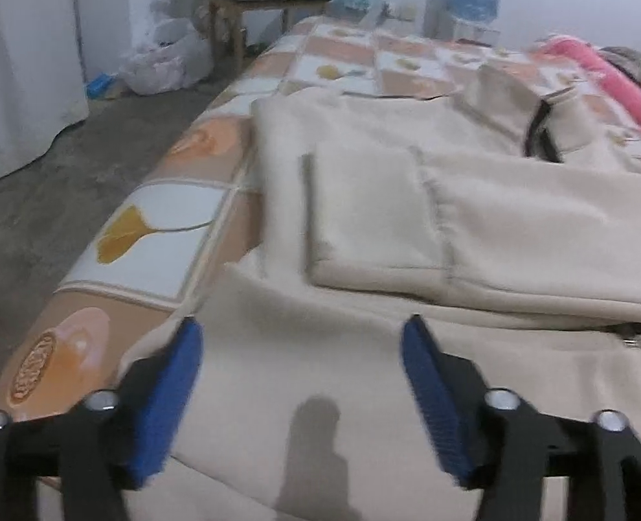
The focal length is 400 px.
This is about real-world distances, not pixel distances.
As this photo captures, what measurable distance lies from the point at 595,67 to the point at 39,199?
1.424 metres

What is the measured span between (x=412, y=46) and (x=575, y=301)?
1.741 ft

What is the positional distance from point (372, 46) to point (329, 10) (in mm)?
1556

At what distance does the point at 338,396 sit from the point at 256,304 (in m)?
0.050

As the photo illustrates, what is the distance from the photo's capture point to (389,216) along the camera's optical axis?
0.656 ft

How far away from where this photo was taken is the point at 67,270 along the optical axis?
78.1 cm

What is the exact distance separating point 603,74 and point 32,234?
136.3 centimetres

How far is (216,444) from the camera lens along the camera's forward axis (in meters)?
0.124

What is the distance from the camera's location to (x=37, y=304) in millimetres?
703

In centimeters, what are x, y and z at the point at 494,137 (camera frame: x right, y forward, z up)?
(15.3, 31.3, 10.4)

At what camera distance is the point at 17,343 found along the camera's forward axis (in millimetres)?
629

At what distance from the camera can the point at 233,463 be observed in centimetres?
11.9

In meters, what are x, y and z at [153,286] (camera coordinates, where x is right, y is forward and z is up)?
(-0.081, 0.183, -0.014)

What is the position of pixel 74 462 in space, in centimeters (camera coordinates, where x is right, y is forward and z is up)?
(-4.2, 5.4, -3.7)

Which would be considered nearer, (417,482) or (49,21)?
(417,482)

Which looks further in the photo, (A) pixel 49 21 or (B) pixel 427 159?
(A) pixel 49 21

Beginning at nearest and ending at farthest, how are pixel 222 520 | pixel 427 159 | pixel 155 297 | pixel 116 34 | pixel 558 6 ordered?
pixel 222 520 → pixel 155 297 → pixel 427 159 → pixel 116 34 → pixel 558 6

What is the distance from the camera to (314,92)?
0.990 ft

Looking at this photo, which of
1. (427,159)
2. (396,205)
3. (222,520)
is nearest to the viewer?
(222,520)

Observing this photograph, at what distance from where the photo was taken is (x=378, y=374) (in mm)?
151

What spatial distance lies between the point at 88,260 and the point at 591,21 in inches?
100.96

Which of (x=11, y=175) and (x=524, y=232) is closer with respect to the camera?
(x=524, y=232)

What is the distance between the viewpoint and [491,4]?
1.525 meters
